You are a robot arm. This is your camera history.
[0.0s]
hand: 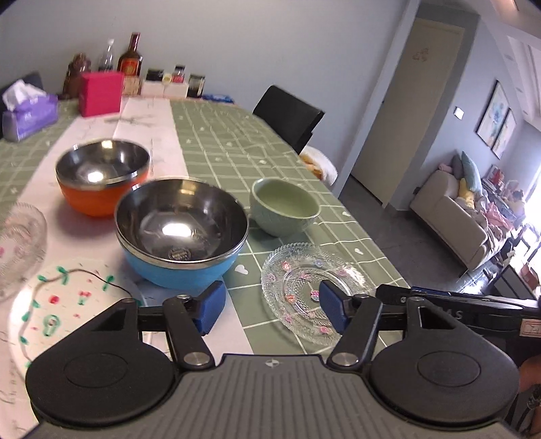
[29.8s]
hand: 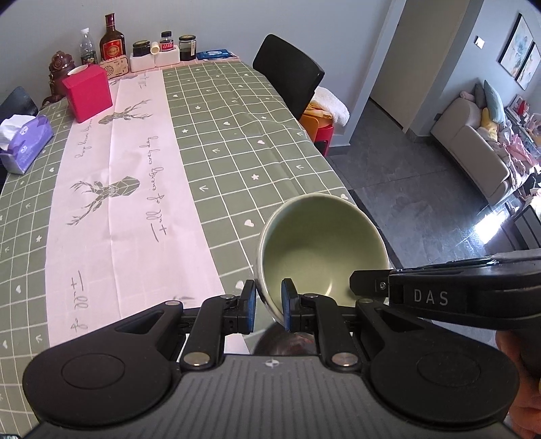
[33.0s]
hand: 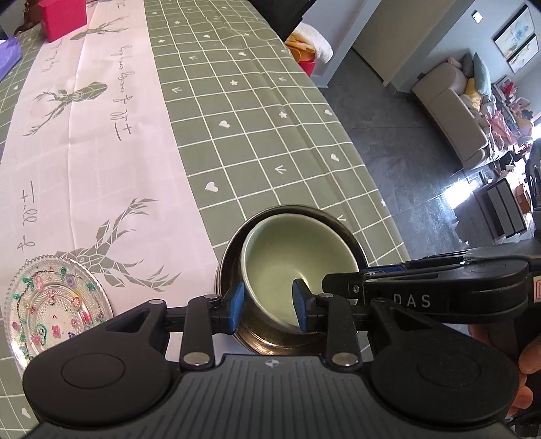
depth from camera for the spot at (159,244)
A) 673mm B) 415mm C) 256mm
C) 256mm
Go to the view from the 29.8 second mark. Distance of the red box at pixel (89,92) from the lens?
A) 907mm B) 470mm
B) 470mm
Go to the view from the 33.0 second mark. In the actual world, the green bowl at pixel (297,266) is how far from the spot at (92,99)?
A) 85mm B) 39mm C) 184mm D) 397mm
D) 397mm
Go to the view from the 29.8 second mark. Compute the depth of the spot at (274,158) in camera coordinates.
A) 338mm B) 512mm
B) 512mm
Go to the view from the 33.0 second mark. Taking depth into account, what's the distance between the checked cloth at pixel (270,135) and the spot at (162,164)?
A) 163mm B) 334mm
A) 163mm
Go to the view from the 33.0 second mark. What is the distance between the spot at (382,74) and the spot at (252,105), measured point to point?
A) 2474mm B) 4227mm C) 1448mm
A) 2474mm
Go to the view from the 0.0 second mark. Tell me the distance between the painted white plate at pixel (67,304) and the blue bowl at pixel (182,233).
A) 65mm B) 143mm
B) 143mm
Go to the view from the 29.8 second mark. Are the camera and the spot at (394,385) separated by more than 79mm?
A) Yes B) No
B) No
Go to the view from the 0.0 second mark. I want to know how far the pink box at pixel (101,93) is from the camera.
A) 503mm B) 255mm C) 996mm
A) 503mm
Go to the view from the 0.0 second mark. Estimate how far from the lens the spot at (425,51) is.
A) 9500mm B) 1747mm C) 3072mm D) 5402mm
B) 1747mm
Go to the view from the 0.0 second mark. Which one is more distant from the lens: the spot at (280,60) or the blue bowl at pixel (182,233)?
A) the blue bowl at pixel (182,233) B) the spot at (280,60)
B) the spot at (280,60)
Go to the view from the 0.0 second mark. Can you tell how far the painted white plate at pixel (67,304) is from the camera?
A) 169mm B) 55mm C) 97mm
A) 169mm
